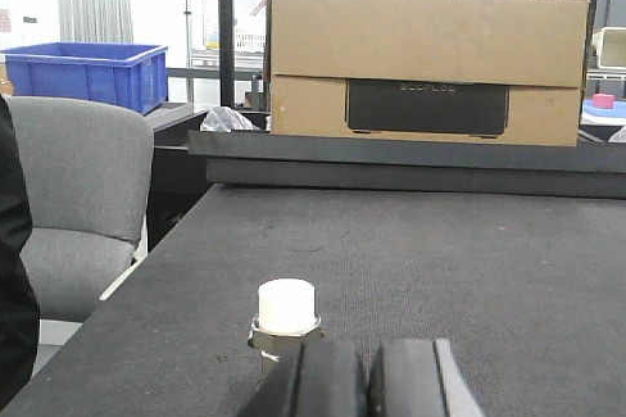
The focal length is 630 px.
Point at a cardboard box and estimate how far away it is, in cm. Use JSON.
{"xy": [368, 63], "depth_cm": 92.5}
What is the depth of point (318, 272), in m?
0.638
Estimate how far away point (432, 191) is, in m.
0.959
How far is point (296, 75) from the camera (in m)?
0.928
